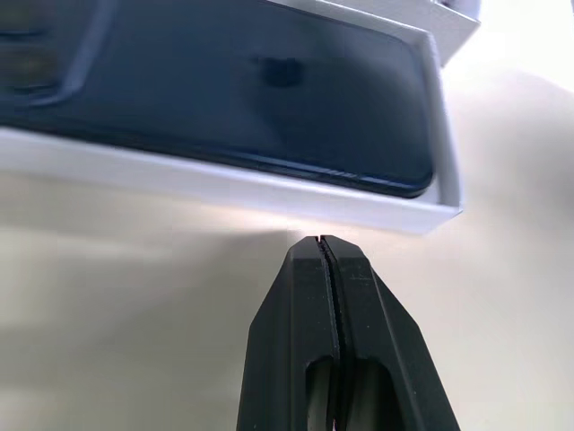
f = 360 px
white box position in the image:
(270,190)
distance camera to the spot at pixel (147,226):
0.111 m
true distance the spot at pixel (182,216) to the spot at pixel (33,277):
0.044 m
